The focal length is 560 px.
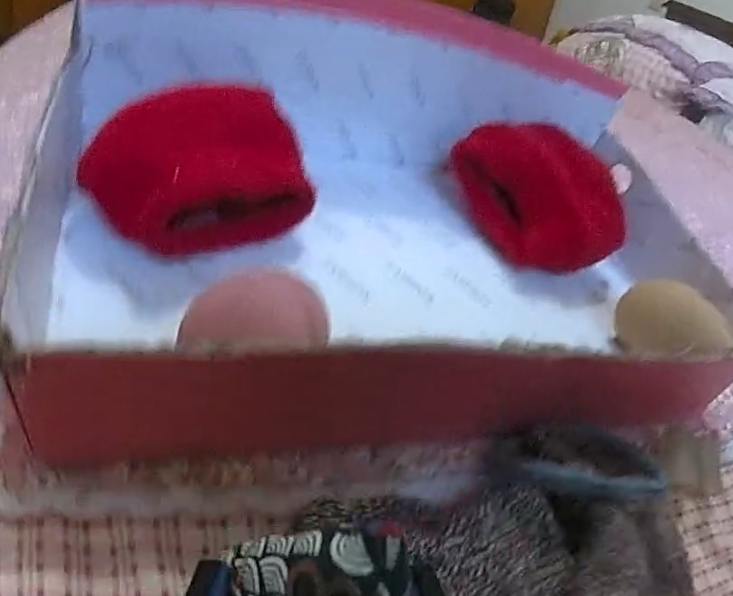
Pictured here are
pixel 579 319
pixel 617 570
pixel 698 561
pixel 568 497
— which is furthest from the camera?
pixel 579 319

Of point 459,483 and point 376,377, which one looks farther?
point 459,483

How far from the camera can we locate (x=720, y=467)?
0.20 m

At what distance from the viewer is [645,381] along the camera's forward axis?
0.564 ft

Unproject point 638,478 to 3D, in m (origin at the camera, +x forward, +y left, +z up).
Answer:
(0.147, -0.083, -0.049)

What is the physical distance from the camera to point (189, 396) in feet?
0.38

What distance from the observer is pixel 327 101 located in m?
0.25

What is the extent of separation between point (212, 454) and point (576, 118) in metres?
0.26

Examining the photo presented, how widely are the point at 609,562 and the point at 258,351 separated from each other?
3.80 inches

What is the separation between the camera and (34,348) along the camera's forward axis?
0.10m

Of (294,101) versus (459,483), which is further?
(294,101)

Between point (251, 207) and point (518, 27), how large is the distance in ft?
10.15

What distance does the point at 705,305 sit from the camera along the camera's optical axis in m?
0.21

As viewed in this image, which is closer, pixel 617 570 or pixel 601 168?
pixel 617 570

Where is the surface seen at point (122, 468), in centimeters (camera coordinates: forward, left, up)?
(13.1, 6.4, -4.3)

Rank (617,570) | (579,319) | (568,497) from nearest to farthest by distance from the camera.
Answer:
1. (617,570)
2. (568,497)
3. (579,319)

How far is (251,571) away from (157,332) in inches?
3.55

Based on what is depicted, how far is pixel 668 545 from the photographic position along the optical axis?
13.7cm

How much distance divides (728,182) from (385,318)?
0.92m

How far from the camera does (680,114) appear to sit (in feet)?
4.19

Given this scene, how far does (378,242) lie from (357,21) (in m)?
0.10

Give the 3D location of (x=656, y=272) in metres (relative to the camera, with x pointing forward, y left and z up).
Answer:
(0.267, -0.152, 0.021)

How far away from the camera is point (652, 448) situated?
0.20m
